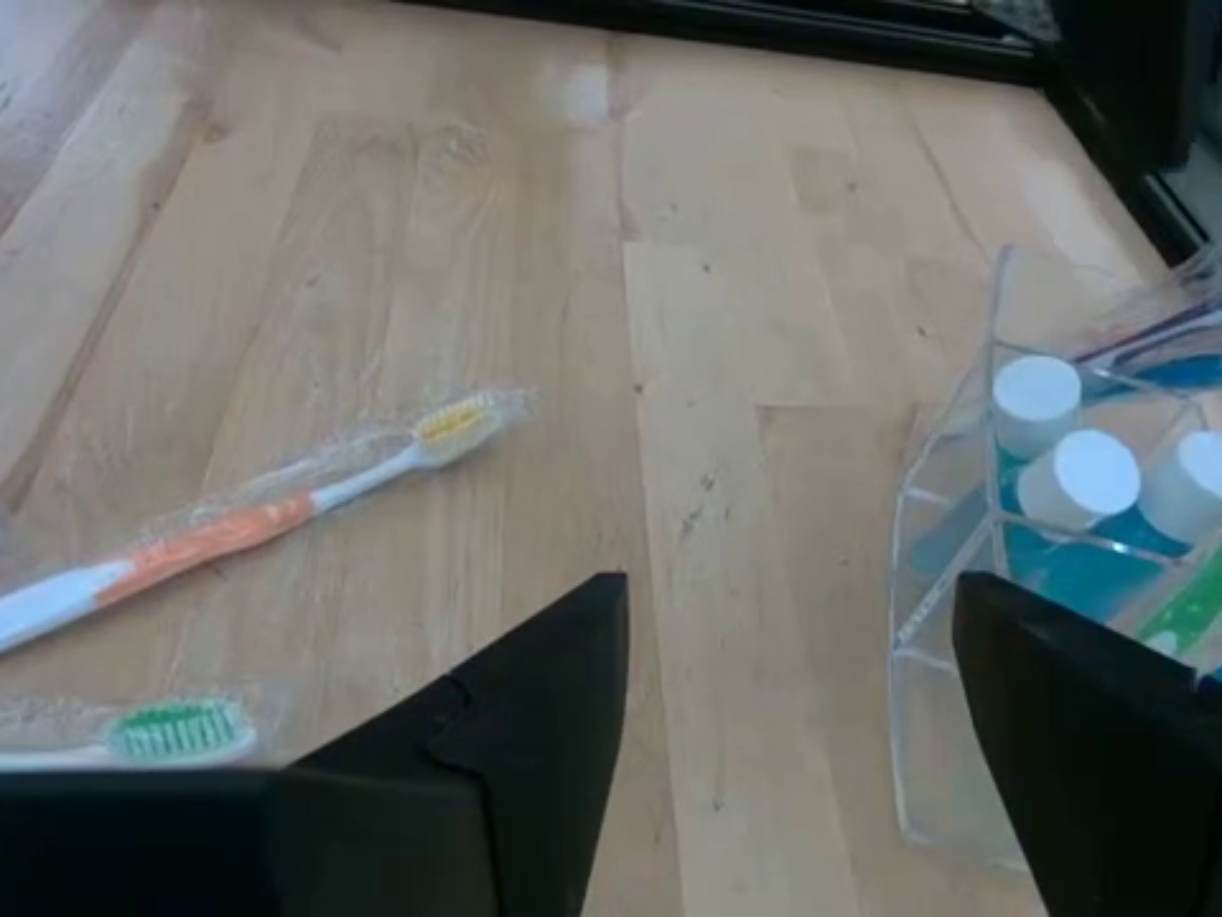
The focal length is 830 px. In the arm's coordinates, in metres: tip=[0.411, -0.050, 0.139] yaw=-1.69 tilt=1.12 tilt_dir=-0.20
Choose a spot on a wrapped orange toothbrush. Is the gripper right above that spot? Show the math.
Wrapped orange toothbrush: pixel (212, 546)
Where the gripper would land: (664, 901)
Offset right in the picture ≈ -0.138 m
Offset up in the picture ≈ 0.085 m
Picture right, in the arm's axes = (cos(yaw), sin(yaw)) = (cos(-1.69), sin(-1.69)) = (-0.119, -0.993)
Picture up, in the arm's axes = (-sin(yaw), cos(yaw)) = (0.993, -0.119)
Move = offset right × picture right + offset up × picture up = -0.138 × (-0.119, -0.993) + 0.085 × (0.993, -0.119) = (0.101, 0.127) m
New position = tip + move = (0.411, -0.050) + (0.101, 0.127) = (0.512, 0.077) m
Length of the move = √(0.101² + 0.127²) = 0.162 m
Lined up (within 0.02 m)? 0.162 ≥ 0.02, so no
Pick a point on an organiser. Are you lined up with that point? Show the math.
Organiser: pixel (1090, 546)
Where the gripper would land: (664, 901)
Offset right in the picture ≈ 0.101 m
Offset up in the picture ≈ 0.071 m
Picture right, in the arm's axes = (cos(yaw), sin(yaw)) = (cos(-1.69), sin(-1.69)) = (-0.119, -0.993)
Picture up, in the arm's axes = (-sin(yaw), cos(yaw)) = (0.993, -0.119)
Move = offset right × picture right + offset up × picture up = 0.101 × (-0.119, -0.993) + 0.071 × (0.993, -0.119) = (0.058, -0.109) m
New position = tip + move = (0.411, -0.050) + (0.058, -0.109) = (0.469, -0.159) m
Length of the move = √(0.058² + (-0.109)²) = 0.123 m
Lined up (within 0.02 m)? 0.123 ≥ 0.02, so no
